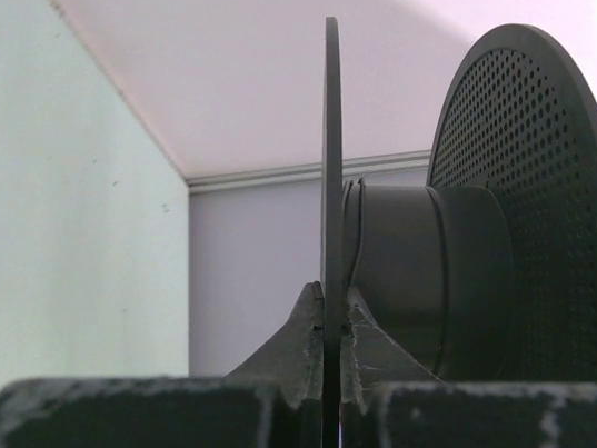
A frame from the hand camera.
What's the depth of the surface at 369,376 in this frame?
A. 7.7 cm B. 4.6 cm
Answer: A
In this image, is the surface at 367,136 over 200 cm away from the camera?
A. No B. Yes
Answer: A
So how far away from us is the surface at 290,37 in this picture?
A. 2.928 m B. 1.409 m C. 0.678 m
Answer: C
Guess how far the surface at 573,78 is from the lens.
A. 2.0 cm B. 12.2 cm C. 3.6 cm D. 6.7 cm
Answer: B
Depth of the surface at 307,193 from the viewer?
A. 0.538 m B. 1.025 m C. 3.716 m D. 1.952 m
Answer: B
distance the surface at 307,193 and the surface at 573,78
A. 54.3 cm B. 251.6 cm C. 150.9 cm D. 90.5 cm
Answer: D
